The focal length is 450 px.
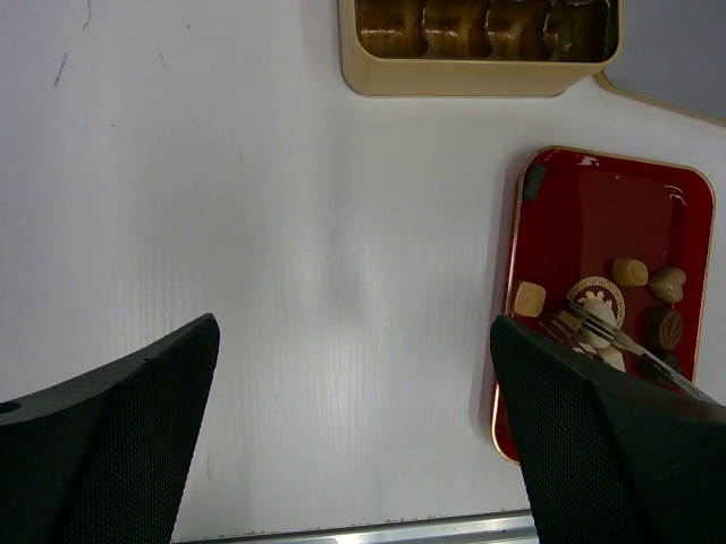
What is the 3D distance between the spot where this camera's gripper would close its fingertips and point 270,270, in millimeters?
176

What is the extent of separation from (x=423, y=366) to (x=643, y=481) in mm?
265

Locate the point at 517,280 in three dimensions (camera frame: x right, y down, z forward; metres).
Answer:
(0.117, 0.005, 0.337)

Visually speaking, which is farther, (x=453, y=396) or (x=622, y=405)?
(x=453, y=396)

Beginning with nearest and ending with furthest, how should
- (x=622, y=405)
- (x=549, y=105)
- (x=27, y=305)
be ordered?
(x=622, y=405)
(x=27, y=305)
(x=549, y=105)

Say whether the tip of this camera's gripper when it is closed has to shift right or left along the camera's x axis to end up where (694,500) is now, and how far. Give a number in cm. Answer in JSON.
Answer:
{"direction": "right", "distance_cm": 4.9}

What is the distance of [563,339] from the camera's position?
329 mm

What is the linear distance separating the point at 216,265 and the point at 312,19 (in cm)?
18.6

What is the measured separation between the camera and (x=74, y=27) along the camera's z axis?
28.9 centimetres

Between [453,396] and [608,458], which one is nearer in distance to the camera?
[608,458]

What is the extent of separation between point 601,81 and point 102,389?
0.392 meters

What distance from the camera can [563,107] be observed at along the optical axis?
0.345m

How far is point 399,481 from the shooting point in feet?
1.092

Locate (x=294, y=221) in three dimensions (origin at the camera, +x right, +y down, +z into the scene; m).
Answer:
(-0.049, -0.037, 0.314)

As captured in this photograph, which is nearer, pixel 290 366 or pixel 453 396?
pixel 290 366

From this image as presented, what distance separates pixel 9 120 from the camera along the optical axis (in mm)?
284

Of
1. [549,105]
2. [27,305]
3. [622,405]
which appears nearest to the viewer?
[622,405]

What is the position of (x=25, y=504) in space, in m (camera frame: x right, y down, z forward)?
(-0.050, 0.034, 0.065)

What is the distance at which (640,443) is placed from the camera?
0.071m

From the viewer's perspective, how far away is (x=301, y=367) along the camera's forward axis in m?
0.318

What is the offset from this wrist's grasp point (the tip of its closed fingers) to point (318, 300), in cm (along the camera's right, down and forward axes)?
(-2.9, 0.1, 17.0)

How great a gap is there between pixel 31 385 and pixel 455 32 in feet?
1.236

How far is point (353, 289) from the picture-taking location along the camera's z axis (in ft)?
1.058

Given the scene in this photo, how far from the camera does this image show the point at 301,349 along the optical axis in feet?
1.043

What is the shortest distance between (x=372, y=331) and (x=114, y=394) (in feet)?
0.807

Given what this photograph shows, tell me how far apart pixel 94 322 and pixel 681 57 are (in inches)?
19.19

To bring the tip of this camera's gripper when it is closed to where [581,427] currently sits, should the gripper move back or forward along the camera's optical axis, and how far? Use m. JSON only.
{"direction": "back", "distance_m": 0.059}
